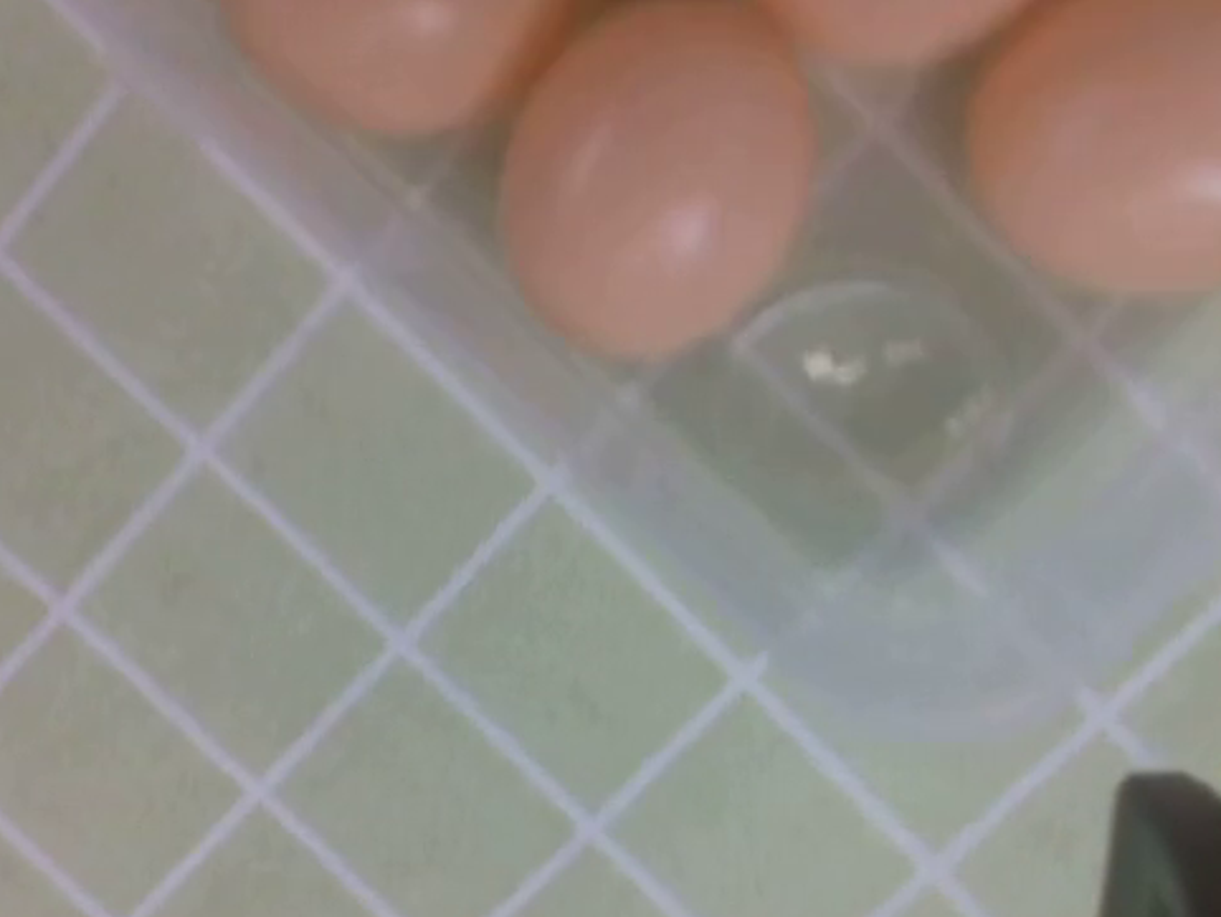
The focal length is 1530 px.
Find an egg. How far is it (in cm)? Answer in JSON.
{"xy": [654, 176], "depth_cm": 22.3}
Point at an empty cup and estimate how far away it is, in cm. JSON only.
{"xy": [860, 404], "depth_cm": 26.2}
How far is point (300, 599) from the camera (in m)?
0.284
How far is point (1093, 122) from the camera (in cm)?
21.8
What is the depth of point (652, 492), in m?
0.261
